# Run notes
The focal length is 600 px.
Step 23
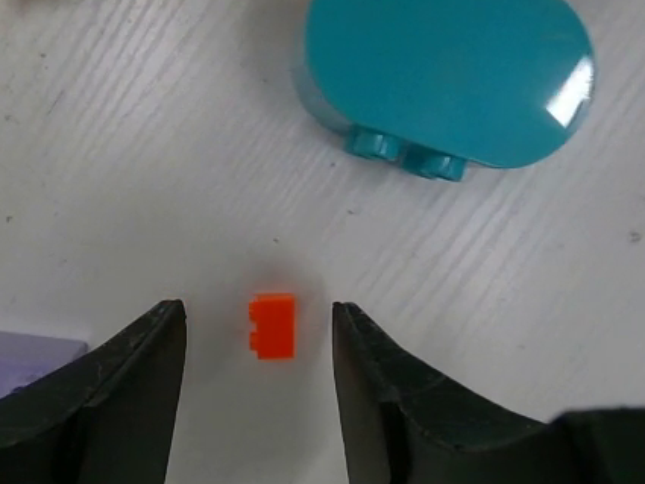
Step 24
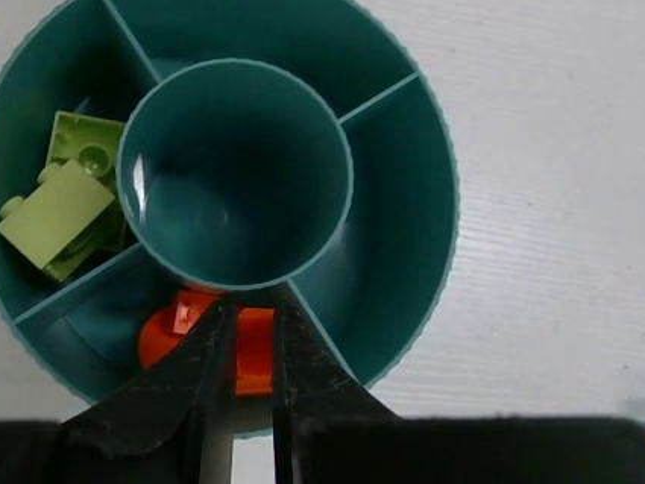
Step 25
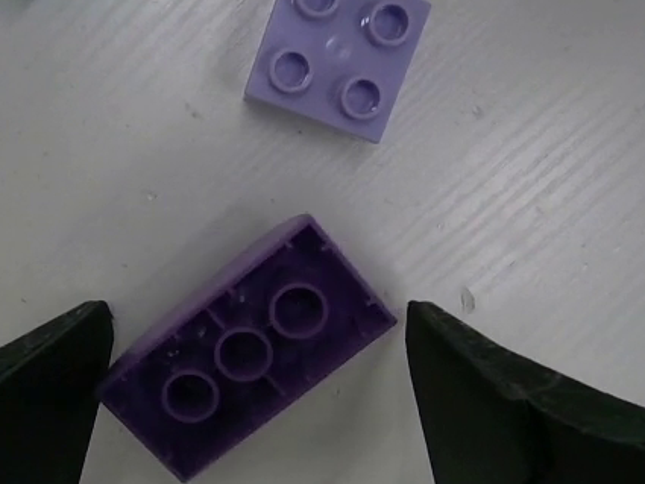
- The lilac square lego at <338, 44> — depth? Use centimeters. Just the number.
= 13
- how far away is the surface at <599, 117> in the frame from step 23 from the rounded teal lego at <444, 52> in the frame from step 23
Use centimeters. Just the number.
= 6
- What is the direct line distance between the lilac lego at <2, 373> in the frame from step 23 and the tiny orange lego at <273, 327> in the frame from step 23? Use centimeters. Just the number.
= 7
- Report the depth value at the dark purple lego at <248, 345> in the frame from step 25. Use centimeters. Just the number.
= 13
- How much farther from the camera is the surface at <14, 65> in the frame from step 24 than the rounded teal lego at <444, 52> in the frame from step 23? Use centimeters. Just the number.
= 4
